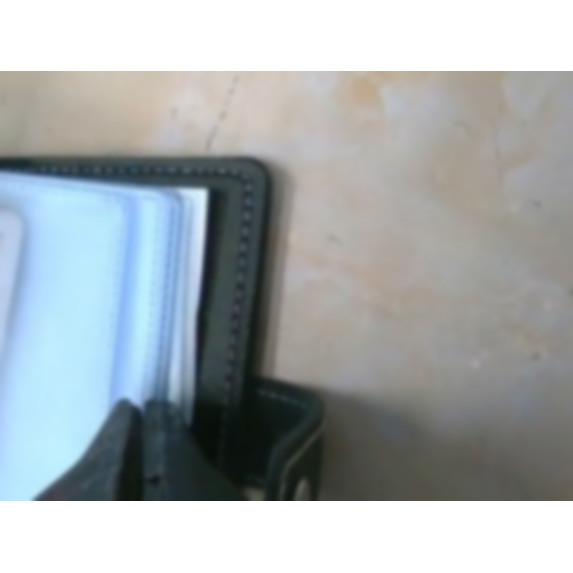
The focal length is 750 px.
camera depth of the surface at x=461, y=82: 131 mm
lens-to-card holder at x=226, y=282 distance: 143 mm
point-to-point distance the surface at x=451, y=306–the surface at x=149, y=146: 73 mm
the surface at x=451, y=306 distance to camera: 130 mm
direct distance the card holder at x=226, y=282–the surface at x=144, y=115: 46 mm
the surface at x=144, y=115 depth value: 161 mm
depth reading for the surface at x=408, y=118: 135 mm
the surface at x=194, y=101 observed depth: 156 mm
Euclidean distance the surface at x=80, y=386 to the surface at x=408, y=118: 81 mm
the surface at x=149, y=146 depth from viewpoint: 160 mm
